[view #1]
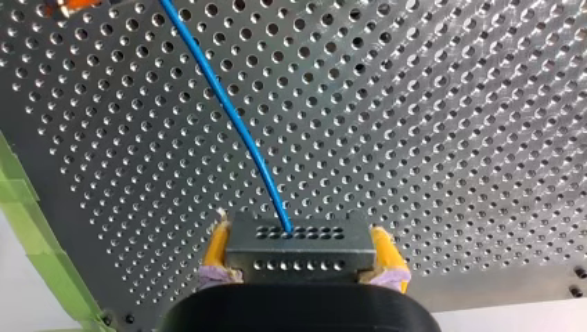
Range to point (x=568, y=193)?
approximately 382 millimetres

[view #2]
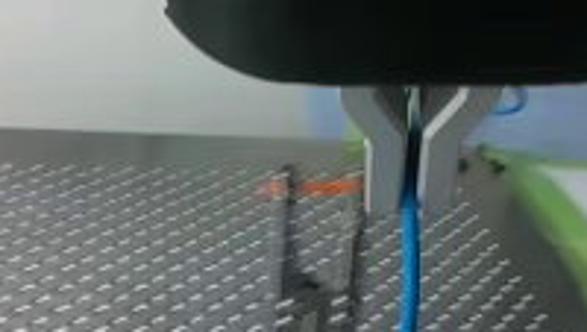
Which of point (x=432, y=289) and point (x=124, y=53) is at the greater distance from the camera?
point (x=124, y=53)

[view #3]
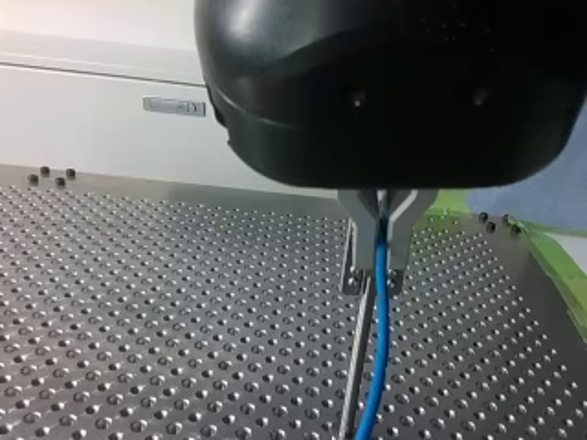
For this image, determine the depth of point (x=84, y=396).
approximately 347 millimetres

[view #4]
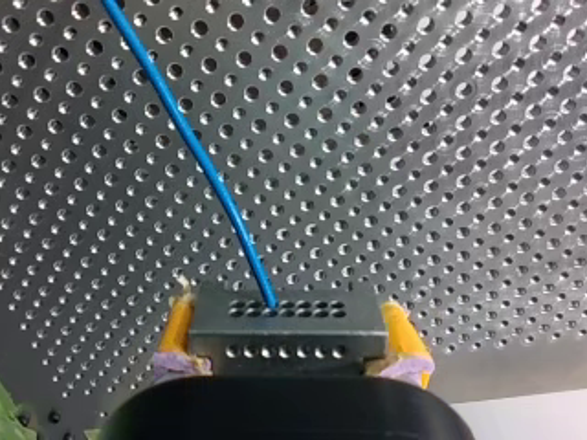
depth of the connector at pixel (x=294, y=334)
approximately 130 millimetres

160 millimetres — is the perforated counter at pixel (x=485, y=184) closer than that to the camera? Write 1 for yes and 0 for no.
0

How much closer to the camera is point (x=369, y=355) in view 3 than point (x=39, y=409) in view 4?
70 millimetres

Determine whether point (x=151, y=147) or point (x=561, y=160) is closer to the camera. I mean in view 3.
point (x=561, y=160)

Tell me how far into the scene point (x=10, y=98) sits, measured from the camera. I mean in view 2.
approximately 1134 millimetres

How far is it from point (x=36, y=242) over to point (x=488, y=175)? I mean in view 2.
approximately 343 millimetres

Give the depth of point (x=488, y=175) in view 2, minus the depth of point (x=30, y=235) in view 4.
315 millimetres

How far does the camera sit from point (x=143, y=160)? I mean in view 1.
approximately 370 millimetres

